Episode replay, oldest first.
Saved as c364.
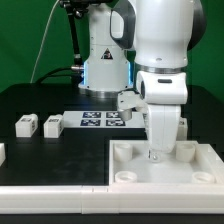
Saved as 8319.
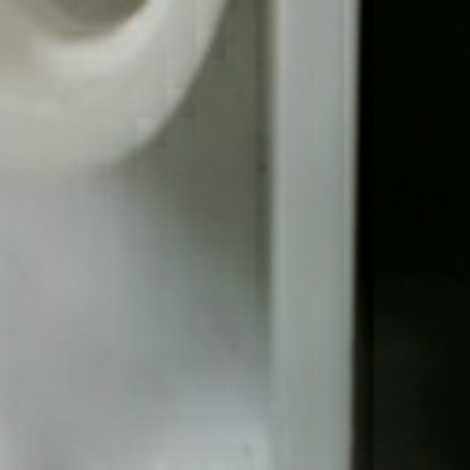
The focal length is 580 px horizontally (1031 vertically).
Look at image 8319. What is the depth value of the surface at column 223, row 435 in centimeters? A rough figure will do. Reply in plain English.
Roughly 8 centimeters.
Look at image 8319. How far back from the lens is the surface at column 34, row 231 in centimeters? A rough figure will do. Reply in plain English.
The camera is 8 centimeters from the surface at column 34, row 231.
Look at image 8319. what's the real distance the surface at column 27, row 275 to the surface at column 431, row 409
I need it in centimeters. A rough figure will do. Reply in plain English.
Roughly 6 centimeters.
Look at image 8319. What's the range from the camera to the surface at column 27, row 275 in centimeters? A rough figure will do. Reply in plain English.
Approximately 8 centimeters.
